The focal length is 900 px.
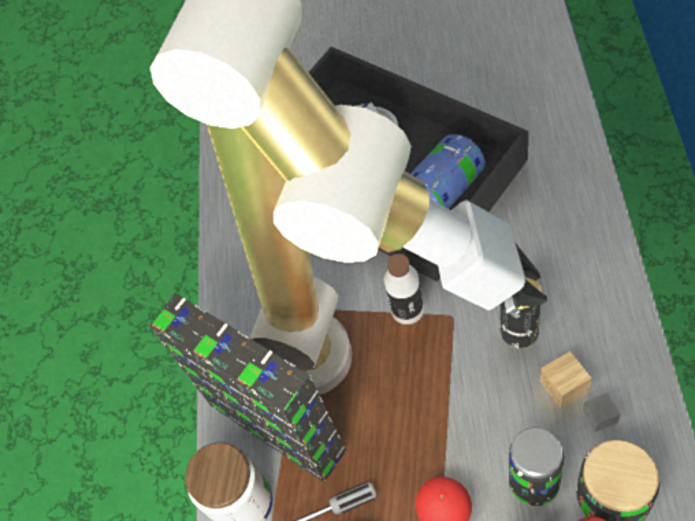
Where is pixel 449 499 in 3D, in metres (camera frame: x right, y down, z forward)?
(0.126, 0.298, 1.149)

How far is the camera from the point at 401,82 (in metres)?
1.489

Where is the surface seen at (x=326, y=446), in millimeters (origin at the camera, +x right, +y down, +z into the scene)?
(-28, 243, 1186)

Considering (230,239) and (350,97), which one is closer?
(230,239)

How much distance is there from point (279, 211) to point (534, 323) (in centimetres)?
57.8

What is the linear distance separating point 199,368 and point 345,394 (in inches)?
10.47

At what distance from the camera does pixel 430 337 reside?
1.333 meters

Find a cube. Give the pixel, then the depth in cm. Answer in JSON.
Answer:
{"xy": [601, 412], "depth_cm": 121.1}

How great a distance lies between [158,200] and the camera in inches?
99.14

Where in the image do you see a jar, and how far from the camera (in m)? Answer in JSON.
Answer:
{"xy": [450, 168], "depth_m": 1.370}

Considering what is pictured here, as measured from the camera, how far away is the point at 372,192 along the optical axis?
76.1cm

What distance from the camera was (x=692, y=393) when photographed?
2.037 meters

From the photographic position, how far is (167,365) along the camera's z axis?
7.393 feet

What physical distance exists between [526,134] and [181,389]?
1183mm

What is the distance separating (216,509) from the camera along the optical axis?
1127mm

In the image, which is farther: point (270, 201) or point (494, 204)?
point (494, 204)

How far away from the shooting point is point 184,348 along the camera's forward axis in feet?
3.512

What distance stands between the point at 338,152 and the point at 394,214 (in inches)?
3.09
